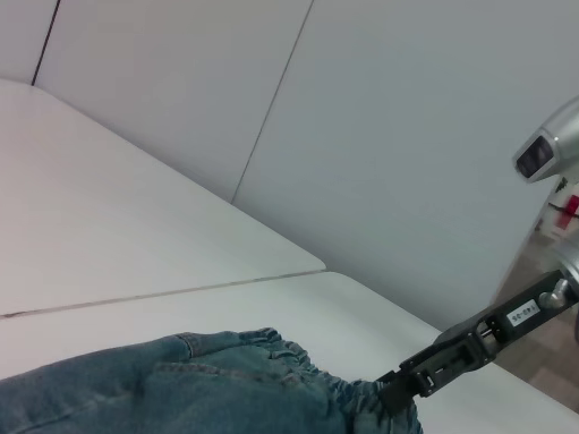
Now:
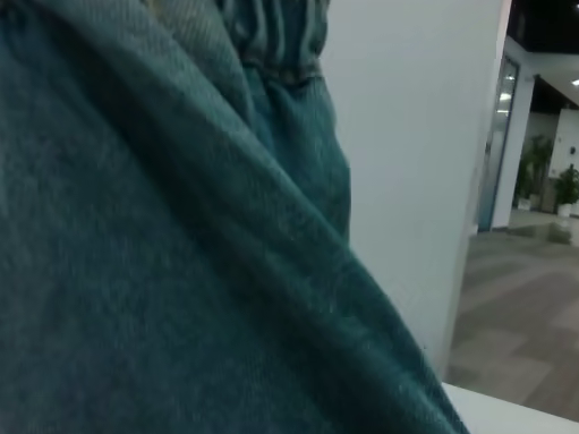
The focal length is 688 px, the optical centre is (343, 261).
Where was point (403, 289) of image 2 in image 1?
[465, 272]
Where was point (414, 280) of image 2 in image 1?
[475, 268]
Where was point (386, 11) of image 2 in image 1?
[523, 52]
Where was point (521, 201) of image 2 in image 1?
hidden
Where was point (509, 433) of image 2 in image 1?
[526, 404]
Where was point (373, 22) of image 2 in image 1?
[510, 56]
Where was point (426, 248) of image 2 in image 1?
[493, 247]
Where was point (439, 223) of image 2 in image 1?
[510, 231]
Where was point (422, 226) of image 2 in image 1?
[496, 228]
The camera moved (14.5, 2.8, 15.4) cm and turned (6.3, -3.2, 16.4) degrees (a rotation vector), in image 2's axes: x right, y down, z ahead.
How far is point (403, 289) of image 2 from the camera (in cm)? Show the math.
Same point in image 1: (465, 272)
Lens distortion: small
Corrected for the turn = (465, 272) rotated by (-6.3, 3.2, -16.4) degrees = (514, 306)
Disparity in x = 514 - 403 = 111 px
Pixels from centre = 514 - 343 = 171 px
Depth = (focal length * move right - pixels from centre * move ahead) / disparity = (688 * 14.5 - 171 * 15.4) / 111 = (9976 - 2633.4) / 111 = 7342.6 / 111 = 66.1 cm
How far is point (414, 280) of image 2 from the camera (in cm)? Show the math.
Same point in image 1: (475, 268)
Lens distortion: small
Corrected for the turn = (475, 268) rotated by (-6.3, 3.2, -16.4) degrees = (523, 300)
Disparity in x = 523 - 414 = 109 px
Pixels from centre = 523 - 343 = 180 px
Depth = (focal length * move right - pixels from centre * move ahead) / disparity = (688 * 14.5 - 180 * 15.4) / 109 = (9976 - 2772) / 109 = 7204 / 109 = 66.1 cm
